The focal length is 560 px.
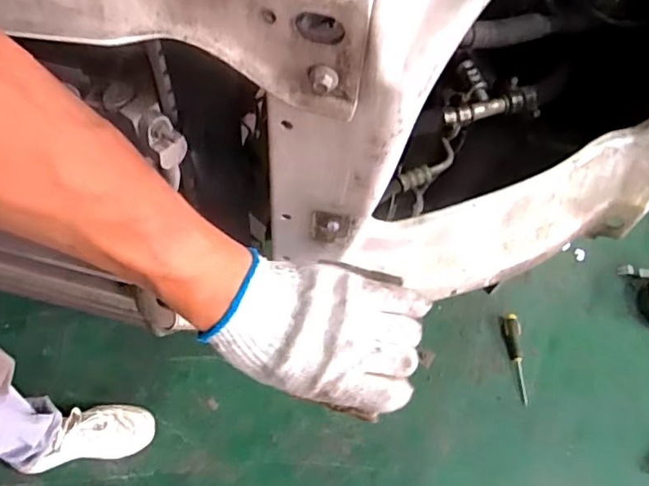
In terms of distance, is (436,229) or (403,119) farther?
(436,229)

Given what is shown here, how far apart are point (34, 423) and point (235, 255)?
80.1 cm

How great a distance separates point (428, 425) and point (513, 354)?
0.264m

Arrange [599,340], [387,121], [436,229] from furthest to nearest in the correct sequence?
[599,340] → [436,229] → [387,121]

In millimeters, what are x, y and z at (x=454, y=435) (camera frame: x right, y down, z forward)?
(283, 420, 1215)

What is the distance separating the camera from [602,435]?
1195 millimetres

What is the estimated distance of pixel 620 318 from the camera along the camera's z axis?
4.363 feet

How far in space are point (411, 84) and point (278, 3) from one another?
89mm

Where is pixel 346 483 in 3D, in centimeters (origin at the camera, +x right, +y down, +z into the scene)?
(4.5, 48.7, 113.2)

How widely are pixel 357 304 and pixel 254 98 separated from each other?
210 mm

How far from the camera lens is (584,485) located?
1.150m

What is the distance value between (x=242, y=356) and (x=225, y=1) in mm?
215

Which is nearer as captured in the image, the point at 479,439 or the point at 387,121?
the point at 387,121

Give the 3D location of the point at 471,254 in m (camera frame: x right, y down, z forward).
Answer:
(0.146, 0.011, 0.554)

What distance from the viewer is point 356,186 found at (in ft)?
1.326

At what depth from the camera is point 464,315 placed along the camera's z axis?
1.336 metres

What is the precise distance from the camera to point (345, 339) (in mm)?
368

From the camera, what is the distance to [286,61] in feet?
1.027

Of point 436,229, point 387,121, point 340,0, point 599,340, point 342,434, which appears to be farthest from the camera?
point 599,340

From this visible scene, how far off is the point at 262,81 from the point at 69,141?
0.112 meters

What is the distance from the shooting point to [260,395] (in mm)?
1196

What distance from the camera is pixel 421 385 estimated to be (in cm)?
125.0

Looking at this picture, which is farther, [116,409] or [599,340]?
[599,340]
